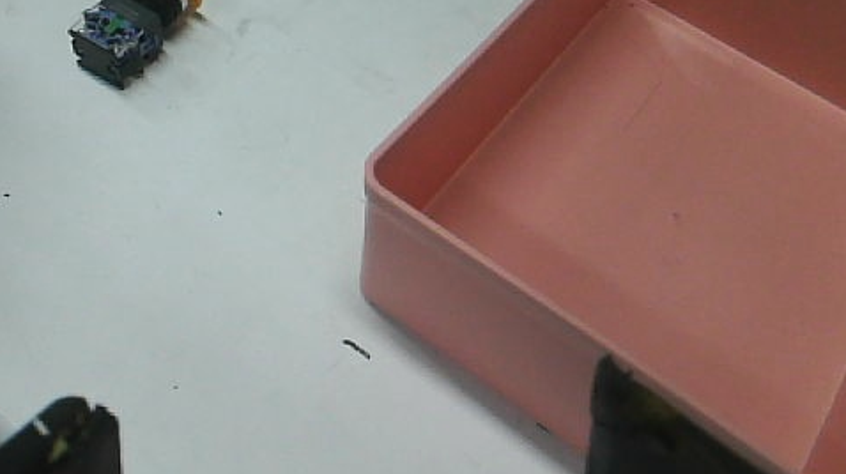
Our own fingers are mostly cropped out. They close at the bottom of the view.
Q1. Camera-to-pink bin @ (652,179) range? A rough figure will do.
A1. It's about 50cm away.

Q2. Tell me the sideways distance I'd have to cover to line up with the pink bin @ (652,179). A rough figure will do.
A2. Roughly 18cm to the right.

